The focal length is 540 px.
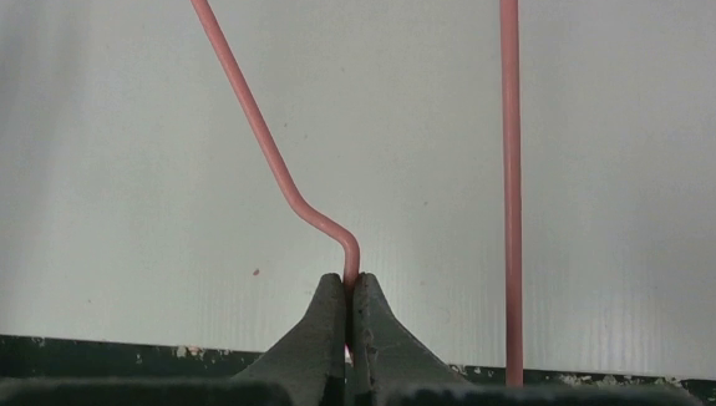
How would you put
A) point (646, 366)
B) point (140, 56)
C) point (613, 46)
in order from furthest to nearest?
1. point (140, 56)
2. point (613, 46)
3. point (646, 366)

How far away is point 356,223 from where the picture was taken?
0.382 metres

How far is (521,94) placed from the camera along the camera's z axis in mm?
356

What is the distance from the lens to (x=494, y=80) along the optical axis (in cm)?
36.4

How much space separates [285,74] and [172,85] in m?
0.110

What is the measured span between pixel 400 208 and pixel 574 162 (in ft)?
0.379

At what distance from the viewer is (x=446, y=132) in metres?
0.370

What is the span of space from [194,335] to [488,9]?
323mm

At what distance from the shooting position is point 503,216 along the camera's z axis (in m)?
0.346

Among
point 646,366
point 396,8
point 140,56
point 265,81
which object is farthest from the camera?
point 140,56

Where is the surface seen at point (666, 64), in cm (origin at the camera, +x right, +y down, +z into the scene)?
(18.7, -8.4, 32.8)

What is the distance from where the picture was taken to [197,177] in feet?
1.437

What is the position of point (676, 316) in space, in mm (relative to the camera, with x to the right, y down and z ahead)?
(181, 65, 302)

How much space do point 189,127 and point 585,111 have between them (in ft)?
0.994

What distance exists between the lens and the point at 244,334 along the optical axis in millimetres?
399

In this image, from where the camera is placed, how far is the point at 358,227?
15.01 inches

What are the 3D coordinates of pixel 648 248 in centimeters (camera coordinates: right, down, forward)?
(17.0, 2.7, 31.4)

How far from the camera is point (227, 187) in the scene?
42.6cm

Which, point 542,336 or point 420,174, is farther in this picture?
point 420,174

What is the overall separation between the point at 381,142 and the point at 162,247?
0.201m

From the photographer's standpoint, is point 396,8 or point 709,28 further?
point 396,8

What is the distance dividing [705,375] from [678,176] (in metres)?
0.113

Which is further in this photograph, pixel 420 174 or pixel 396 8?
pixel 396 8
